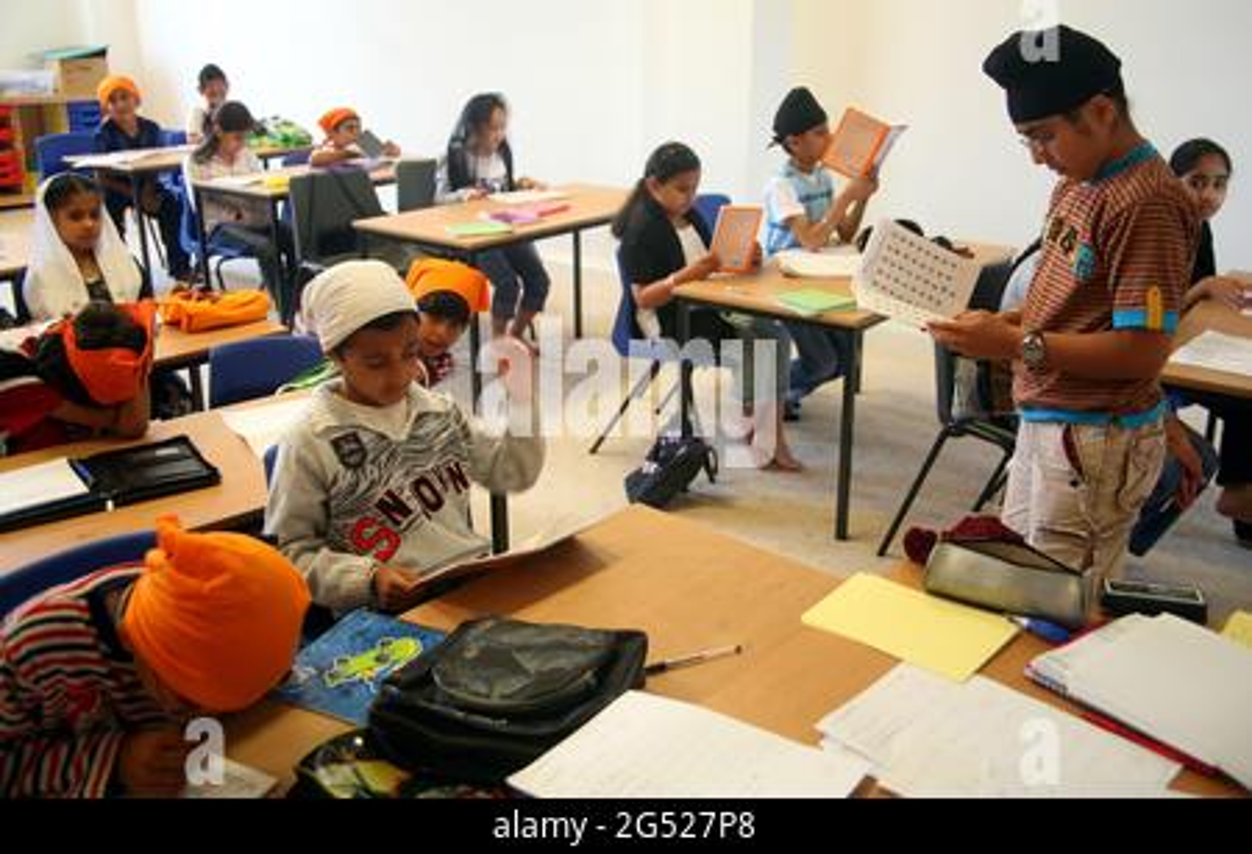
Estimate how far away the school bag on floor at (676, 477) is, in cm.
374.6
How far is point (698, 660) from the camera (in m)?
1.484
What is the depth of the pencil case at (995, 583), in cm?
156.1
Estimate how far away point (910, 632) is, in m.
1.537
